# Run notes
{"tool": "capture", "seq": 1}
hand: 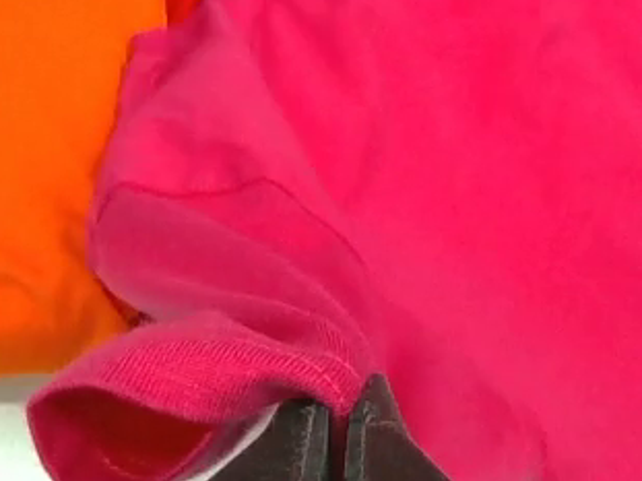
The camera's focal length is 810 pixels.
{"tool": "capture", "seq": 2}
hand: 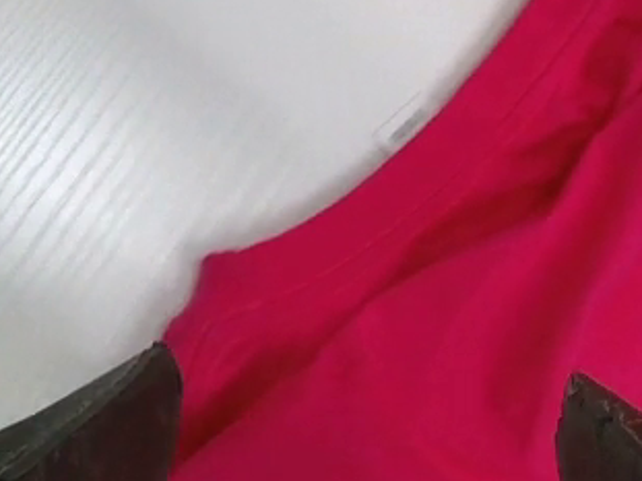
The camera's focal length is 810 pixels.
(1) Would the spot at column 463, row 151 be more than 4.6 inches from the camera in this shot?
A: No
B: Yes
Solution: B
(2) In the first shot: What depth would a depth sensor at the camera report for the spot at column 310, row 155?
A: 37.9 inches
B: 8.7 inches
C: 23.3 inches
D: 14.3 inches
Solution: D
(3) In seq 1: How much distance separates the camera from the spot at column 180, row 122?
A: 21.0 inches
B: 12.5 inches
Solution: B
